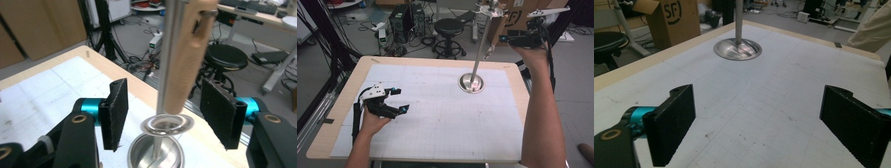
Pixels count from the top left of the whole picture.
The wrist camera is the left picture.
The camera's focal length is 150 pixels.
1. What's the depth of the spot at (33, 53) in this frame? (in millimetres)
1690
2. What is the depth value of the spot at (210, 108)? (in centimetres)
9.3
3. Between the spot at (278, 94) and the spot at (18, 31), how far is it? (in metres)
2.630
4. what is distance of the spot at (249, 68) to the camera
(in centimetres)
176.3
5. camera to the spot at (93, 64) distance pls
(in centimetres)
71.3
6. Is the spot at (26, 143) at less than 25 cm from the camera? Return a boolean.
False
